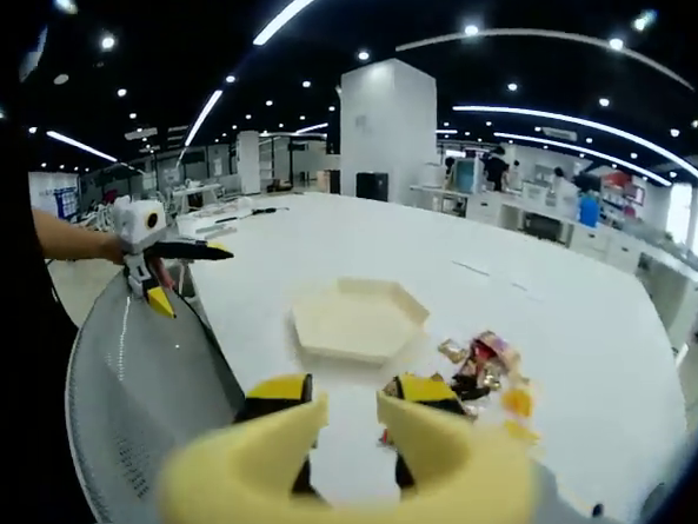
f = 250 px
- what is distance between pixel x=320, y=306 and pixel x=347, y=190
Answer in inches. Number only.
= 132.4
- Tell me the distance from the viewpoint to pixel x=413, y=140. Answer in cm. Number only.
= 301.3
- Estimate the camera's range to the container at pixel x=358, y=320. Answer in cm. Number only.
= 39.2
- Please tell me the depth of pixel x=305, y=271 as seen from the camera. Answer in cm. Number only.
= 58.2
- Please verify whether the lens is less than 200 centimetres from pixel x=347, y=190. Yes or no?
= no
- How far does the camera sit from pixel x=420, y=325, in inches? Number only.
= 13.8
